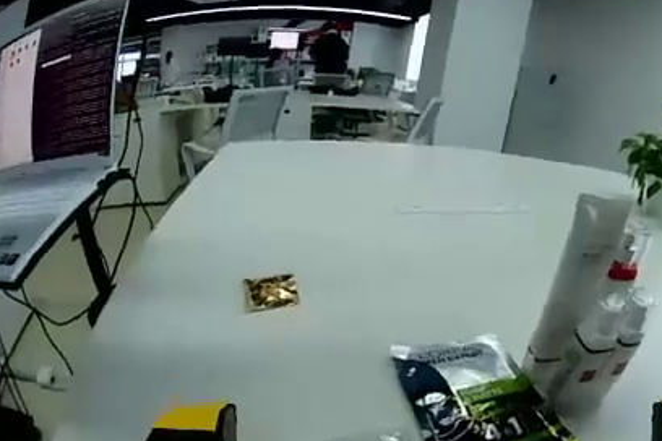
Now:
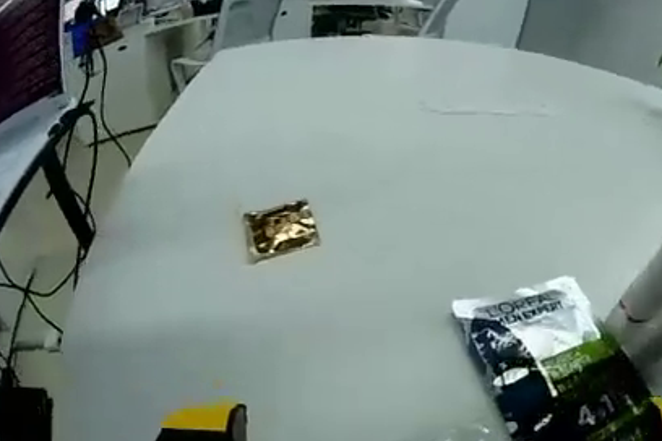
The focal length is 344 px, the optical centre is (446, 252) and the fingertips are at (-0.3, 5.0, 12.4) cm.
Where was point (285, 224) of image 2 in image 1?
[275, 289]
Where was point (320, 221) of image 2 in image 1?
[301, 290]
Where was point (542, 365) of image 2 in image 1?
[457, 393]
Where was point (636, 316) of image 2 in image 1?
[542, 357]
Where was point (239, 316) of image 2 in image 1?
[233, 347]
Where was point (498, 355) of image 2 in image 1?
[423, 385]
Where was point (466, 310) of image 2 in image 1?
[401, 353]
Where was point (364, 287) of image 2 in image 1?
[329, 336]
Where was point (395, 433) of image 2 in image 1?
[336, 431]
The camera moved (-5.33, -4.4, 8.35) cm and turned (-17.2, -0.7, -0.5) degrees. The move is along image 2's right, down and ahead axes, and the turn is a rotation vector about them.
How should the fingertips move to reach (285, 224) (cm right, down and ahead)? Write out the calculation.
Same point in image 1: (275, 289)
Lens distortion: too large to triangulate
Depth ≈ 28.0 cm
Right of the camera ≈ -14.2 cm
Down from the camera ≈ -2.5 cm
Offset = (right, down, depth) − fingertips = (-14.2, -2.5, 28.0) − (-0.3, 5.0, 12.4) = (-13.9, -7.5, 15.6) cm
If I closed now, would that point be between the fingertips? no
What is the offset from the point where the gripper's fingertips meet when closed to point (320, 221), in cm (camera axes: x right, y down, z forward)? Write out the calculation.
Same point in image 1: (301, 290)
Lens distortion: too large to triangulate
Depth ≈ 29.2 cm
Right of the camera ≈ -11.2 cm
Down from the camera ≈ -2.8 cm
Offset = (right, down, depth) − fingertips = (-11.2, -2.8, 29.2) − (-0.3, 5.0, 12.4) = (-10.9, -7.8, 16.8) cm
If I closed now, would that point be between the fingertips? no
